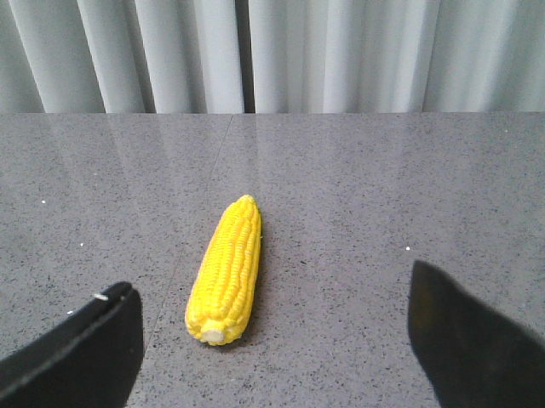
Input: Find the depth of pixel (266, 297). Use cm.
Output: 37.4
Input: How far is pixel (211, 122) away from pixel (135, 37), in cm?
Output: 18.2
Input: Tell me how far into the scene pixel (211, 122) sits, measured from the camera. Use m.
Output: 0.687
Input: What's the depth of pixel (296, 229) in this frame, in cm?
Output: 45.2
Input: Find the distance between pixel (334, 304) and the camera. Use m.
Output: 0.365
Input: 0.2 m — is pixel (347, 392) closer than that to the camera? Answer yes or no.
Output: no
